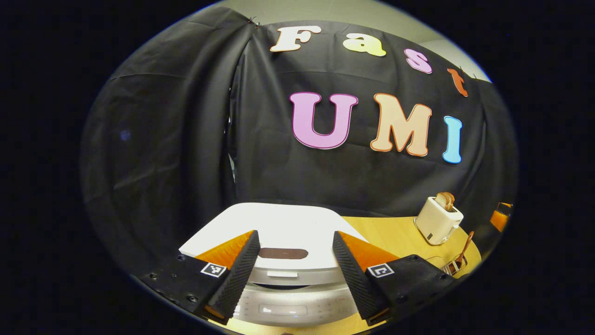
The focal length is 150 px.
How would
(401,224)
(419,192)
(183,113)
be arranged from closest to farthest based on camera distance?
(183,113) → (401,224) → (419,192)

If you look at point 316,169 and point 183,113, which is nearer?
point 183,113

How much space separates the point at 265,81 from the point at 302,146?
1.366 feet

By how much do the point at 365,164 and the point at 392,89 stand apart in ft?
1.329

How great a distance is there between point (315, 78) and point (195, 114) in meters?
0.537

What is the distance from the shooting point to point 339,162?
0.607 m

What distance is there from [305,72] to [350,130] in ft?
1.214

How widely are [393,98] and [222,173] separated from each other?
2.881 feet

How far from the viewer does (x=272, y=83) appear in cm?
59.9

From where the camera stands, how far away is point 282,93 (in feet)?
1.979

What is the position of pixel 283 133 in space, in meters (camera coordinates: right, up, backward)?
(-0.059, 0.174, -0.640)

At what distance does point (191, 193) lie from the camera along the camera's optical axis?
512 mm

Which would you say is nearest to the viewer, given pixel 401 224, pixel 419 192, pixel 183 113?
pixel 183 113

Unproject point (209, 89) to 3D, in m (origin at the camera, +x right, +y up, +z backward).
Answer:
(-0.375, 0.387, -0.476)

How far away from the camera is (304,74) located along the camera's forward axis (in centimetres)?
55.1

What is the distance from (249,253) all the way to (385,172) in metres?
0.624

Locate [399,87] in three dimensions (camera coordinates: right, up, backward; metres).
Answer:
(0.447, 0.399, -0.438)

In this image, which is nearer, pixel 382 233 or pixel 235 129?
pixel 382 233

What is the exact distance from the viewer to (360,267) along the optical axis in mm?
74

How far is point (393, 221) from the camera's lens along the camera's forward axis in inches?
19.41

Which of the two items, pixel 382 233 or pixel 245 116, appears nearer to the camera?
pixel 382 233

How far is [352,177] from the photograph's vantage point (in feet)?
2.000

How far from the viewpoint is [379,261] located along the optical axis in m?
0.077
